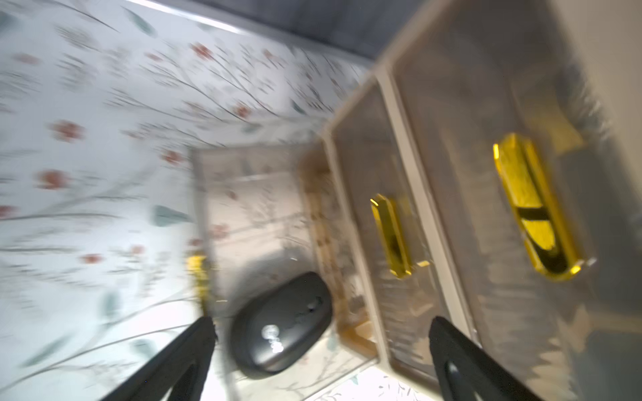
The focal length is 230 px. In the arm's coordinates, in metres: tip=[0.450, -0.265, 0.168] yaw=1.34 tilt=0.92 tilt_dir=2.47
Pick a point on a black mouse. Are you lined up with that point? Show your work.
Black mouse: at (282, 322)
Going straight down, the gripper lands at: (252, 304)
Gap right in the picture ≈ 0.024 m
Gap up in the picture ≈ -0.014 m
Picture right, in the arm's axes = (cos(yaw), sin(yaw)) = (cos(1.34), sin(1.34)) = (0.229, 0.973)
Picture up, in the arm's axes = (-sin(yaw), cos(yaw)) = (-0.973, 0.229)
Move = gap right × picture right + gap up × picture up = 0.024 × (0.229, 0.973) + (-0.014) × (-0.973, 0.229) = (0.019, 0.020) m
New position = tip + move = (0.450, -0.265) + (0.019, 0.020) = (0.469, -0.245) m
Distance to move = √(0.019² + 0.020²) = 0.028 m
Lined up (within 0.02 m)? 0.028 ≥ 0.02, so no
